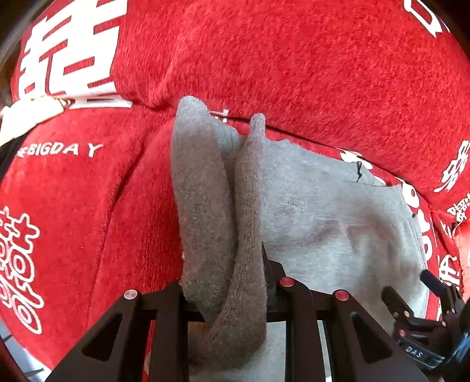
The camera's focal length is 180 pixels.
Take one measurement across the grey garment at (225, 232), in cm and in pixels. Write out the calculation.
Actual span ≈ 4.0 cm
Endpoints: (180, 232), (260, 232)
Apparent span = 260 − 180 = 80 px
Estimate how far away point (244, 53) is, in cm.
15.1
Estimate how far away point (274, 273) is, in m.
0.087
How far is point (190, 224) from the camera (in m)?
0.086
